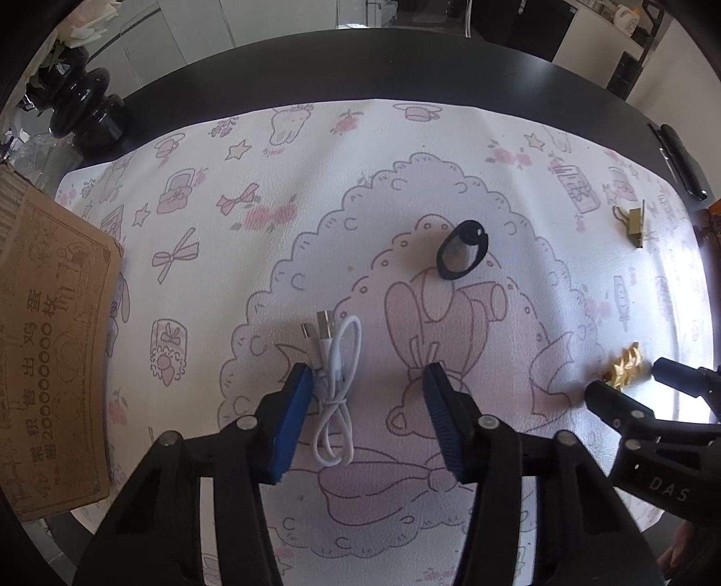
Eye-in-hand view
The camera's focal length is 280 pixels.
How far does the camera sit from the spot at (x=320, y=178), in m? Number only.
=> 0.149
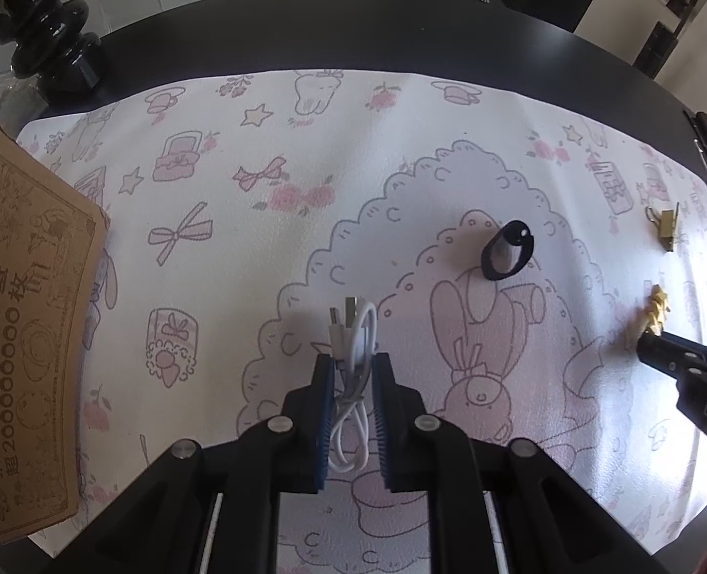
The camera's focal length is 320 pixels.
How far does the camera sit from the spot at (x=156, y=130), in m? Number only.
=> 0.161
